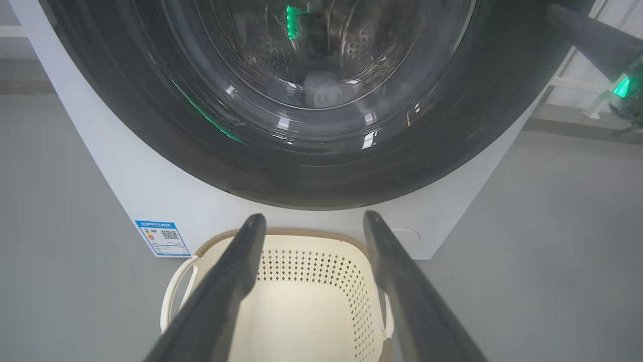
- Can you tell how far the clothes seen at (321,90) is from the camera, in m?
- 0.307 m
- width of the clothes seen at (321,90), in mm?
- 44 mm
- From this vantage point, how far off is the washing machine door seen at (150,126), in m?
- 0.262 m
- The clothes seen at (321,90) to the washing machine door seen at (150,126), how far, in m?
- 0.198 m
